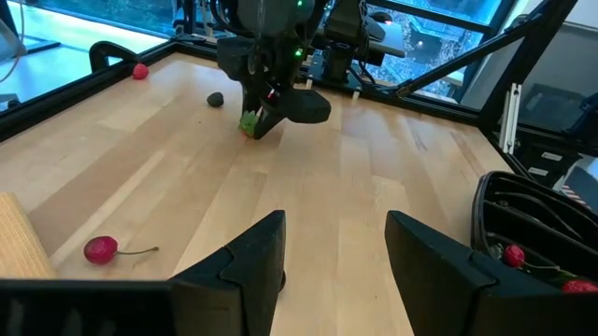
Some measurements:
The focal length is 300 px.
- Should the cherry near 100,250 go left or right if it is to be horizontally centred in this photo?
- Right
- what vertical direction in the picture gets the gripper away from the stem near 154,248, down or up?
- Up
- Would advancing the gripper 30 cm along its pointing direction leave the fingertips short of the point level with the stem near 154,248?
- No
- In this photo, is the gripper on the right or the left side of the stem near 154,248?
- Right
